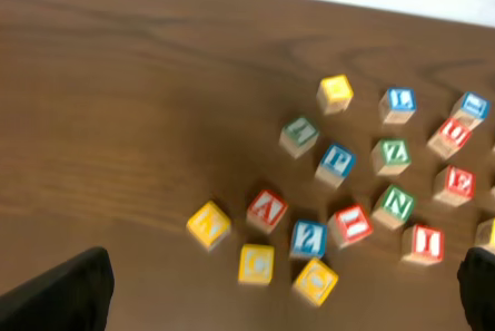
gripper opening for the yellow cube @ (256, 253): 3 centimeters
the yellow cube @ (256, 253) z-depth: 33 centimeters
